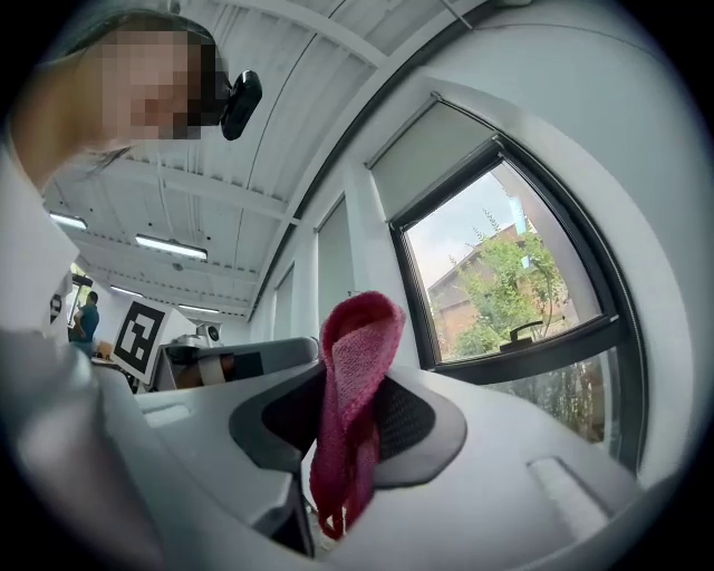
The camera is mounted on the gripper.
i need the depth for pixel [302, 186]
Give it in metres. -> 1.475 metres
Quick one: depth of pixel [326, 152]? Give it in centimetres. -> 119.4 centimetres
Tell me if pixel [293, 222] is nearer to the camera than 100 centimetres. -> no
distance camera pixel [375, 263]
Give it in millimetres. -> 718 millimetres
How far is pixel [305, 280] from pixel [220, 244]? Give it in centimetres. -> 193.9 centimetres
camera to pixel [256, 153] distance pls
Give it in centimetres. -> 124.5 centimetres
